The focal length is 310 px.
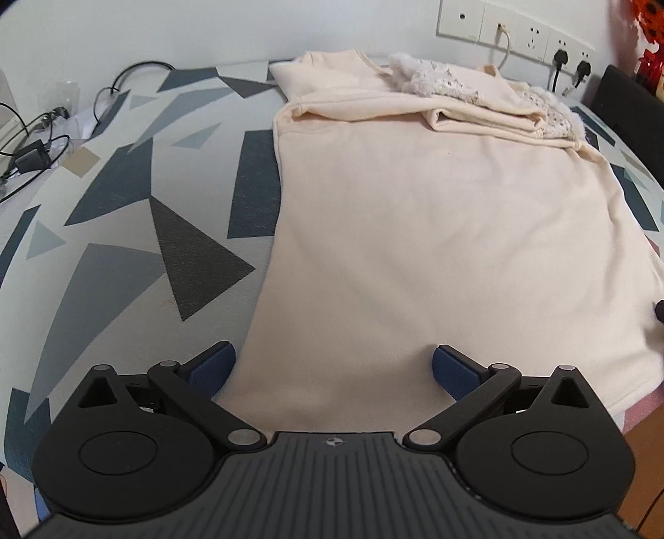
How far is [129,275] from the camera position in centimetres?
18.1

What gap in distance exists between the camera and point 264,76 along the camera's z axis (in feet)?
1.234

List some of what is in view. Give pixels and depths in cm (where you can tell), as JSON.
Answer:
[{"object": "cream garment", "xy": [436, 231], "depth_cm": 20.2}, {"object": "counter", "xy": [124, 231], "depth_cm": 20.4}, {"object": "white wall socket strip", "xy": [515, 29]}]

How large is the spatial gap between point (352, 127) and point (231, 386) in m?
0.237

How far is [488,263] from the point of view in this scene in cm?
18.9

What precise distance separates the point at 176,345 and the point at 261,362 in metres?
0.053

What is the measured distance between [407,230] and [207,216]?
0.469 feet

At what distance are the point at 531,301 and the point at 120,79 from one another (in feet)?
2.228

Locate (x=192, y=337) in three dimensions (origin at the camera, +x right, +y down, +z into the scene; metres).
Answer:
(-0.079, 0.036, 0.158)

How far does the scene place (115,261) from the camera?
18.8cm

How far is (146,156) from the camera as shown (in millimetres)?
265

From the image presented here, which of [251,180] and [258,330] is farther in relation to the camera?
[251,180]

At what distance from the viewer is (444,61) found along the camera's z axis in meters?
0.450

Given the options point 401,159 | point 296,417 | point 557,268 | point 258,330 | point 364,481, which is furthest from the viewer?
point 401,159

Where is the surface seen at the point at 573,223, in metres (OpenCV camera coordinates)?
(0.219, -0.046, 0.216)

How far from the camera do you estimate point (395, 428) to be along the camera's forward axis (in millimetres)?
134

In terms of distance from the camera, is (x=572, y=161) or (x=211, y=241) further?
(x=572, y=161)

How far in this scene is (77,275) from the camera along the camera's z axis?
18.0 centimetres
